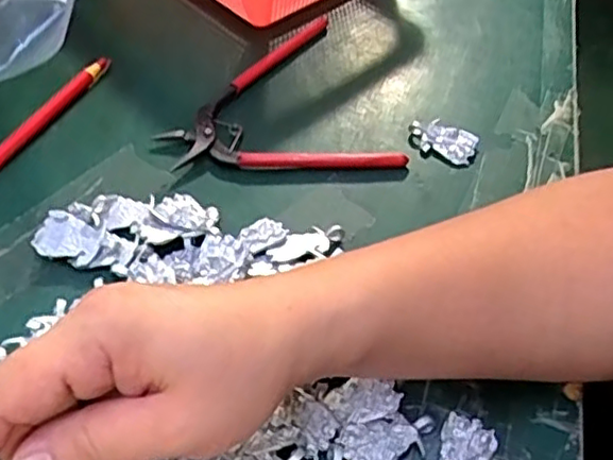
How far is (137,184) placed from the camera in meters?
0.41

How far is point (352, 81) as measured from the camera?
1.535 ft

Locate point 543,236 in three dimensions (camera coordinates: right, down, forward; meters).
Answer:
(0.100, 0.003, 0.284)

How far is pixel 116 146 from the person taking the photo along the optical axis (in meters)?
0.43

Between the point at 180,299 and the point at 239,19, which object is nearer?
the point at 180,299

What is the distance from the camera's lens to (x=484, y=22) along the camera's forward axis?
0.50 m

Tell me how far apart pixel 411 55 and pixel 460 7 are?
0.07 metres

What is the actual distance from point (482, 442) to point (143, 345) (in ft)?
0.52

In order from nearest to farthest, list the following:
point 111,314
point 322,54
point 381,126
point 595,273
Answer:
point 111,314
point 595,273
point 381,126
point 322,54

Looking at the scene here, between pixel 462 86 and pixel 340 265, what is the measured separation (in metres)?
0.23

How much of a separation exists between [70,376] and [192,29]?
0.35 m

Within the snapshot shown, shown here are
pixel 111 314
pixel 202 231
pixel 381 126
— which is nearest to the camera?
pixel 111 314

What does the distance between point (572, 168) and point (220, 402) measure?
0.940ft

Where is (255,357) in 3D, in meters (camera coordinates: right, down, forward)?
(-0.017, 0.042, 0.232)

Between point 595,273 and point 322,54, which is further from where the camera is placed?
point 322,54

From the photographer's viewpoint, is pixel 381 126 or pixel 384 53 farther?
pixel 384 53

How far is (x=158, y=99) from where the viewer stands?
0.46 metres

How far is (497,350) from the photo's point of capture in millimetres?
282

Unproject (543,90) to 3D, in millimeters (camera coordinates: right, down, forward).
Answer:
(161, -95, 456)

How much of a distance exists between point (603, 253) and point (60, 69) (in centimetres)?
37.4

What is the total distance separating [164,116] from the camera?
1.460 ft

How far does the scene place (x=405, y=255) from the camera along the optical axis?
0.27 meters

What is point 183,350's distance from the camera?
0.725 feet
